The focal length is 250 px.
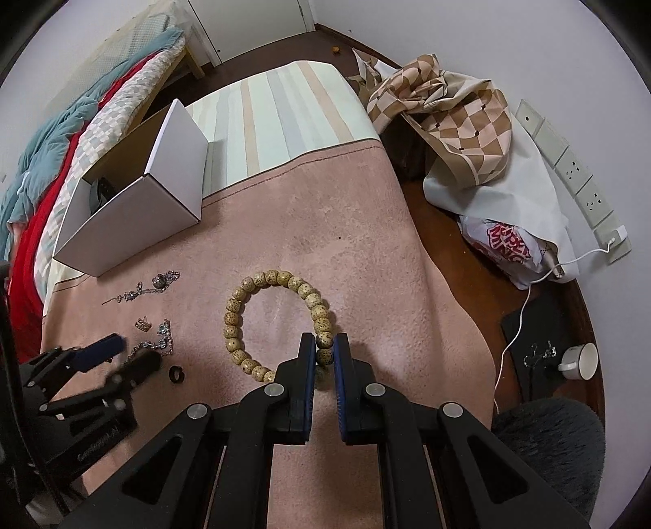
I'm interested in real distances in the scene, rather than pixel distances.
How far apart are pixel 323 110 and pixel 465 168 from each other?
14.00 inches

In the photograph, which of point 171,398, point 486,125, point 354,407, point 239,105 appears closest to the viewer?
point 354,407

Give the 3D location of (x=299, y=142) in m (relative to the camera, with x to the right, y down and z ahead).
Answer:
(-0.022, -0.120, 0.202)

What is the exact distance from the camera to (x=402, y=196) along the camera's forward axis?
17.2 centimetres

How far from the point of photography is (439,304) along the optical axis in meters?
0.156

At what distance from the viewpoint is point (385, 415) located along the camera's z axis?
64 mm

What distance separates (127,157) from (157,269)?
0.159m

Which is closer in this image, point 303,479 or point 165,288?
point 303,479

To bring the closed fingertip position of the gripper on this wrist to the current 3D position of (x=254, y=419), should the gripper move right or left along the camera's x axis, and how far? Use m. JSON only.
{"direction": "left", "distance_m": 0.021}

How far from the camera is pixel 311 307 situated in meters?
0.142

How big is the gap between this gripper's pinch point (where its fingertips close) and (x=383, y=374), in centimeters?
3.8

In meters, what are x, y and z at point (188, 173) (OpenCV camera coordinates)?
(-0.118, -0.089, 0.182)

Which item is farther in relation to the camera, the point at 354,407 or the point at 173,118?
the point at 173,118

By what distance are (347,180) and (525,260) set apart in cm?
45.2

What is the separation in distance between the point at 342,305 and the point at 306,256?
41mm

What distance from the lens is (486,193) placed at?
1.503 ft

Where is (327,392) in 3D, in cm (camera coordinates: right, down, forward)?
(0.2, 6.6, 13.2)

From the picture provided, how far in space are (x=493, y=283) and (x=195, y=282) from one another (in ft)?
2.121

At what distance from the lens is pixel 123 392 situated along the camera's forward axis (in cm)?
10.5

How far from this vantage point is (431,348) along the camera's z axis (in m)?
0.133

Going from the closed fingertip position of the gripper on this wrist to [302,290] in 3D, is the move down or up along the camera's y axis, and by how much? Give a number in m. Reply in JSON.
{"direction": "up", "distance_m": 0.028}

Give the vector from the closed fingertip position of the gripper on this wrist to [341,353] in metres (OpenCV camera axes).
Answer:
(0.007, -0.004, -0.025)

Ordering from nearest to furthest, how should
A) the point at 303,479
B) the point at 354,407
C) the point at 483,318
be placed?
1. the point at 354,407
2. the point at 303,479
3. the point at 483,318

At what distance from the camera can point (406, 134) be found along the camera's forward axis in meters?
0.524

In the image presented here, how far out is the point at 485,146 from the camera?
41.7 cm

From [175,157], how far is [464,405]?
0.920 feet
